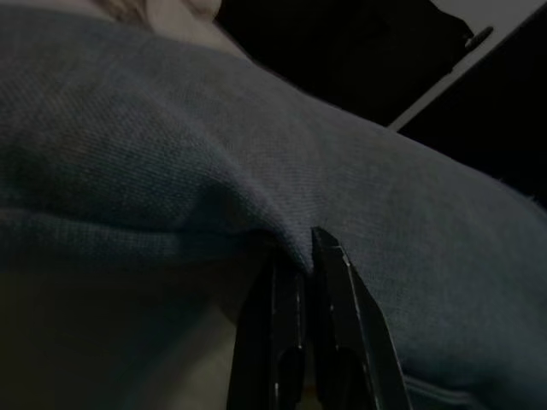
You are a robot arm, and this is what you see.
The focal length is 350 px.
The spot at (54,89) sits 7.0cm from the camera.
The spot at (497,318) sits 13.3cm from the camera.
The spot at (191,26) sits 58.7cm from the camera.
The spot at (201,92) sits 10.1cm from the camera.
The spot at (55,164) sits 6.4cm from the camera.
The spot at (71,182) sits 6.5cm from the camera.
